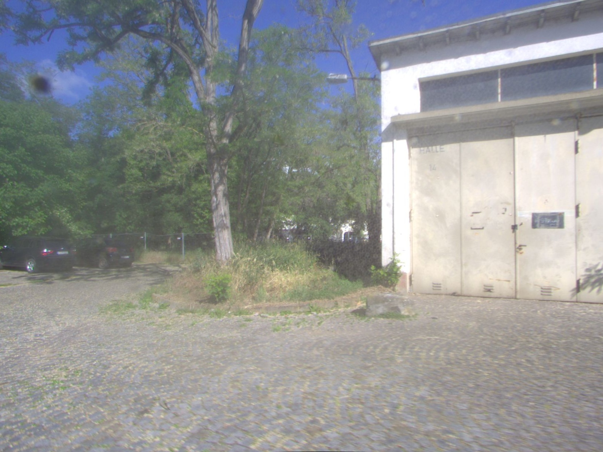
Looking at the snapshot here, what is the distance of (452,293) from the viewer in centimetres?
801

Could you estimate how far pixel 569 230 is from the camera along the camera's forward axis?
711 centimetres

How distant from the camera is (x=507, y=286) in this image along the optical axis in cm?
754

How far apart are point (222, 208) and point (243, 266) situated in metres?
2.04

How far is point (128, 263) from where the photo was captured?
72.3ft

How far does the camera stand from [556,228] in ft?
23.7

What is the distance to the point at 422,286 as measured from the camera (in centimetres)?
832

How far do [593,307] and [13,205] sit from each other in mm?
27766

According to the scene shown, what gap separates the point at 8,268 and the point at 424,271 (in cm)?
2039

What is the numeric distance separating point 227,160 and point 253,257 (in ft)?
9.11

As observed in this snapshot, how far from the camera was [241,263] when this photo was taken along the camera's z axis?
937 centimetres

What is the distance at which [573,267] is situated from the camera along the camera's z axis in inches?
278

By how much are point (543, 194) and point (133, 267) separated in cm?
2040

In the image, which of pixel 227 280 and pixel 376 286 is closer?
pixel 227 280

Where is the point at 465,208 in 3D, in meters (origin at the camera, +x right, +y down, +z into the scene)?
(3.61, -0.37, 7.97)

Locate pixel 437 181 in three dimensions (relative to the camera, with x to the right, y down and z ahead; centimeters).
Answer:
(308, -97, 826)

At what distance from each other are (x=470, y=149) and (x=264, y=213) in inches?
1072

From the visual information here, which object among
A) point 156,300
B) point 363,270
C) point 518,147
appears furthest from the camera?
point 363,270

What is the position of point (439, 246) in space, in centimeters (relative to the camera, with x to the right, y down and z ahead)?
(312, 44, 819)

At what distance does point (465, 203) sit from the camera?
798cm

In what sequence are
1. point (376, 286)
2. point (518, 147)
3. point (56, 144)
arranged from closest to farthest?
point (518, 147) < point (376, 286) < point (56, 144)

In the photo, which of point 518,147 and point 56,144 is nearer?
point 518,147

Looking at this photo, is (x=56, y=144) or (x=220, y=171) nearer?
(x=220, y=171)
